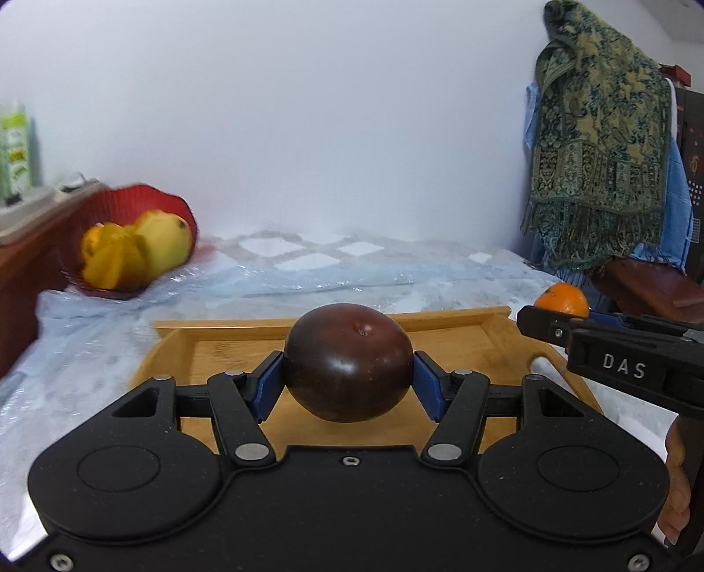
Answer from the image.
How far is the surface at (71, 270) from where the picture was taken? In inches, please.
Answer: 12.0 in
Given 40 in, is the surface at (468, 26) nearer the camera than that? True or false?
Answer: true
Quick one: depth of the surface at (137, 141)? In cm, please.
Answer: 49.4 cm
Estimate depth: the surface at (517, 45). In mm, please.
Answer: 523 mm
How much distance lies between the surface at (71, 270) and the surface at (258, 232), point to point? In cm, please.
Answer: 35.6 cm
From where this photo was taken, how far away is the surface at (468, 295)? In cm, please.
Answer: 43.3 cm
